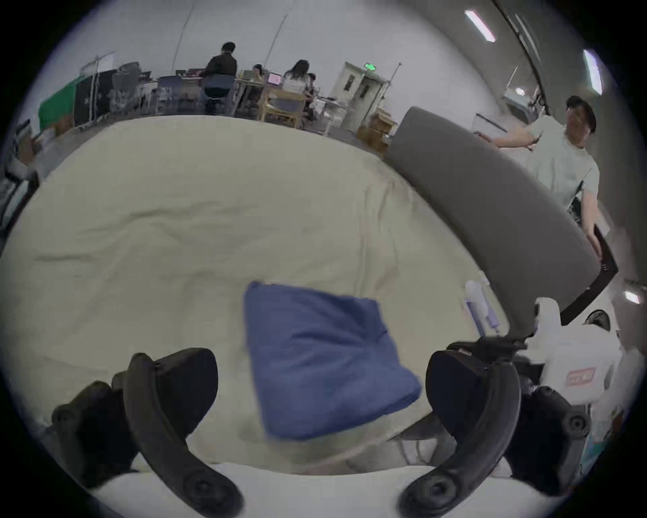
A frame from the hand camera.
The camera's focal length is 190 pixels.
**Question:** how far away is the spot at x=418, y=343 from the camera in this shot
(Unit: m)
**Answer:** 0.318 m

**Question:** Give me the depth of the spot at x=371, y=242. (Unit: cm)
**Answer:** 47.5 cm

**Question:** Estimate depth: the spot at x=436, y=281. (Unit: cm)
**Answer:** 47.6 cm

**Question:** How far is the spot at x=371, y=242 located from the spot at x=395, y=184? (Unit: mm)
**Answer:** 644 mm

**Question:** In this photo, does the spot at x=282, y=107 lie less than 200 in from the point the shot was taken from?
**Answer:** yes

